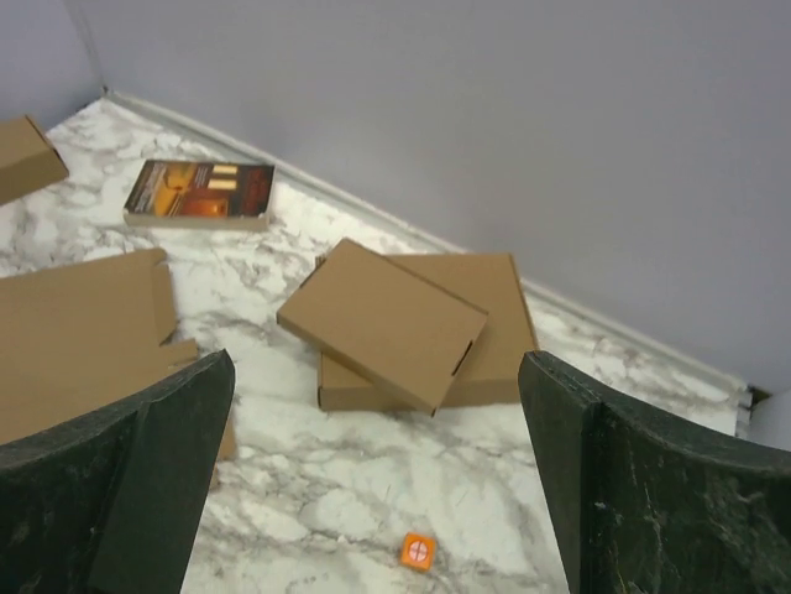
> Is the claim 'the book is nearer the camera than the small orange cube at (418, 550)' false?
yes
> Would nudging the small orange cube at (418, 550) leftward in the camera's view give it more room from the book?
no
> If the small orange cube at (418, 550) and the book were towed in a line straight toward the camera, would the book be in front?
no
> Which way, right or left, should you tell someone standing in front of the camera and facing it to turn so the book is straight ahead?
right
> If air were blown at the carton at (31, 166) from the outside inward toward the photo's middle, which way would the carton at (31, 166) be pushed, left or right?
right
